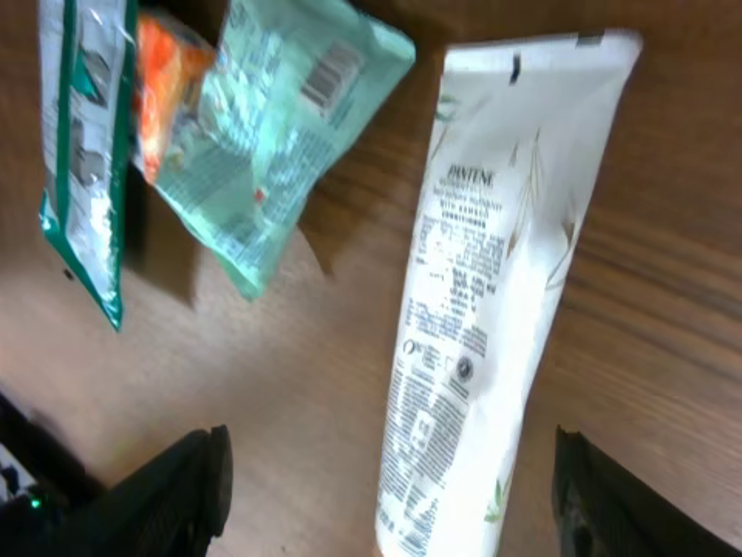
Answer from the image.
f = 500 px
Would a 2 inches advance of the TCP along its approach vector fall short of the tube? Answer in JSON.
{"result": true}
What left/right and up/down correction puts the tube dead ahead of the jaws? I need it in inches. Answer in JSON. Use signs: + is right and down.
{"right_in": 1.9, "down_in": -2.3}
